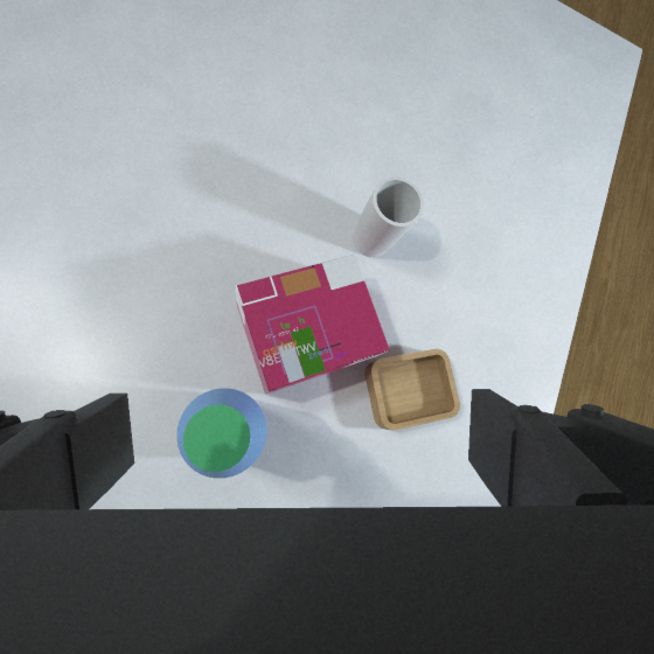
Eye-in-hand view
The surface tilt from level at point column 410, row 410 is 0 deg.
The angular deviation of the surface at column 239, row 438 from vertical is 90 deg.
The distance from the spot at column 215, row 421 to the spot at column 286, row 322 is 13 cm.
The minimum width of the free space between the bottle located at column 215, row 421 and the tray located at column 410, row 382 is 10 cm.
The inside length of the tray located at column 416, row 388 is 6 cm.
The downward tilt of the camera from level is 74 deg.
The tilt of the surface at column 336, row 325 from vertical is 90 deg.
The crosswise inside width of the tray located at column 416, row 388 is 5 cm.
